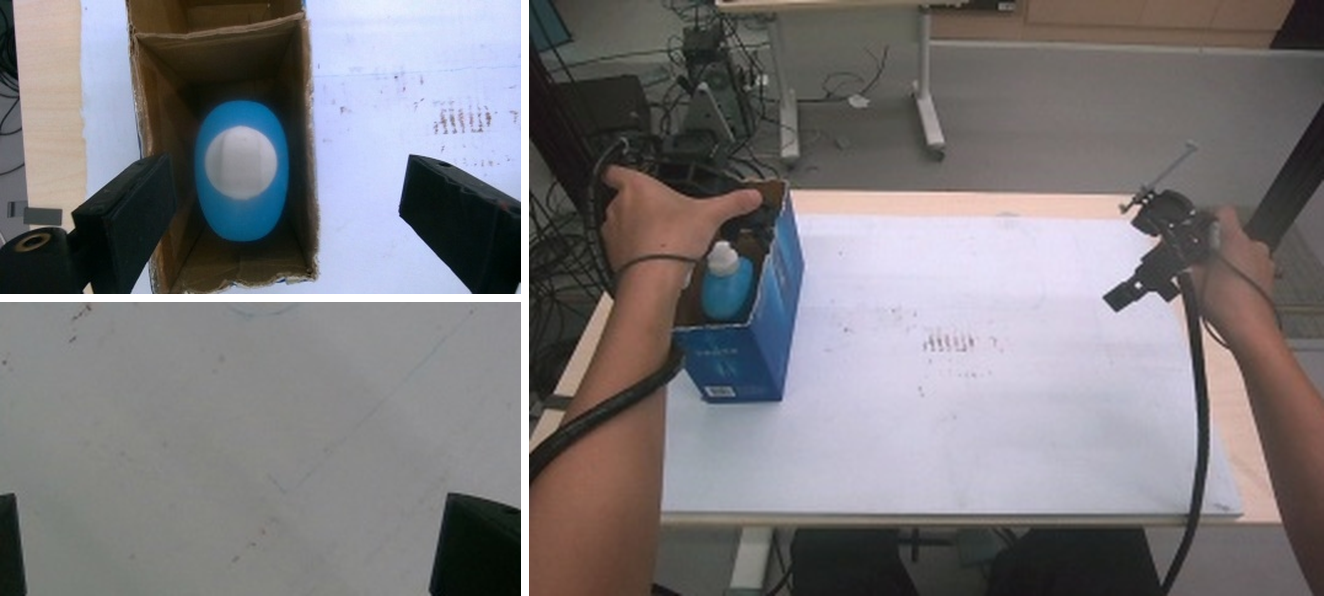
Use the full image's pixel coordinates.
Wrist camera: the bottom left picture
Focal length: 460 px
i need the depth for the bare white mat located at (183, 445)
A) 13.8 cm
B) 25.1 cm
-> B
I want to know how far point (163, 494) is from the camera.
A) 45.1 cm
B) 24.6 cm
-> B
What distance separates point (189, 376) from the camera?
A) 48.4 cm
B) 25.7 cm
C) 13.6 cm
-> B
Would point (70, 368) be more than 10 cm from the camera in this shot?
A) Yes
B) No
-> A
